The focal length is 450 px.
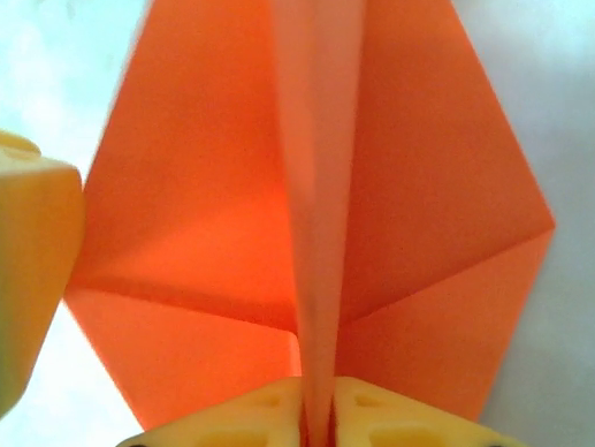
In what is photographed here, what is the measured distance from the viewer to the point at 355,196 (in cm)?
9.0

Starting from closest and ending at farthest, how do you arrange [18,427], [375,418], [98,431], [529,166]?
[375,418] < [529,166] < [98,431] < [18,427]

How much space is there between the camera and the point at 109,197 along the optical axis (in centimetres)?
9.3

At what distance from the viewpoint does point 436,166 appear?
88 millimetres

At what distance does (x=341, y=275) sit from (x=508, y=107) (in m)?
0.049

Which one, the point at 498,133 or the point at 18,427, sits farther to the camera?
the point at 18,427

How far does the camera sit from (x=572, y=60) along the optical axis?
8.6cm

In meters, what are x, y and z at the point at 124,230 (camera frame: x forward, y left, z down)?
(0.095, 0.035, 0.002)

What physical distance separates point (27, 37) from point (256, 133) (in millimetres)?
147

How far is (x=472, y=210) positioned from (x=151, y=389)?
0.081 metres

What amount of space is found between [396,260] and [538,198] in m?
0.031

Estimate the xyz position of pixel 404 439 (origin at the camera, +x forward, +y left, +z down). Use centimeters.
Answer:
(7.0, -1.7, 3.4)

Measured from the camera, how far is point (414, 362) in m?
0.096

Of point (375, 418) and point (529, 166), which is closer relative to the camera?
point (375, 418)

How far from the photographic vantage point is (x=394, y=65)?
86 millimetres

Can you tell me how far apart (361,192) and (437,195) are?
1.5cm

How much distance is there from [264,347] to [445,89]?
6.6cm

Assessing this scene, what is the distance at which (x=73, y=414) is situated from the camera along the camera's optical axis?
0.597 ft

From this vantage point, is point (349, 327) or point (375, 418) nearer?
point (375, 418)

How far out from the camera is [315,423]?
7.9cm

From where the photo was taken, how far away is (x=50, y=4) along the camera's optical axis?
0.173 meters

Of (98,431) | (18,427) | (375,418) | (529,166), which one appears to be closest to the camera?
(375,418)

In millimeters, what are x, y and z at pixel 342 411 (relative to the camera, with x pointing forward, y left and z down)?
(72, -7, 30)
